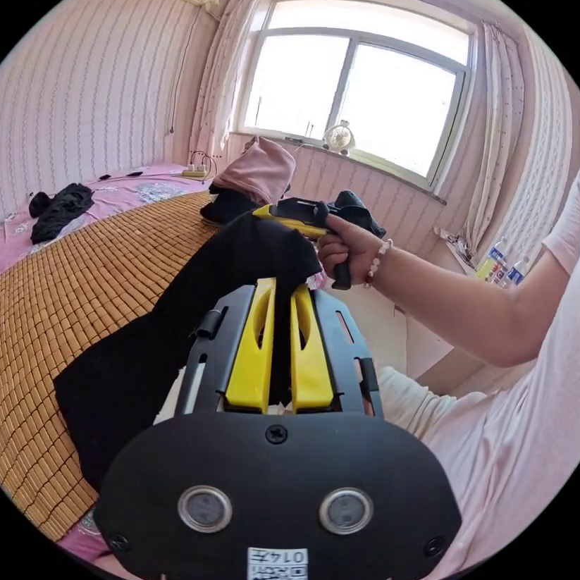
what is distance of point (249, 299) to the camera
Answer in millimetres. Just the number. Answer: 101
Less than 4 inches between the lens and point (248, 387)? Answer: Yep.
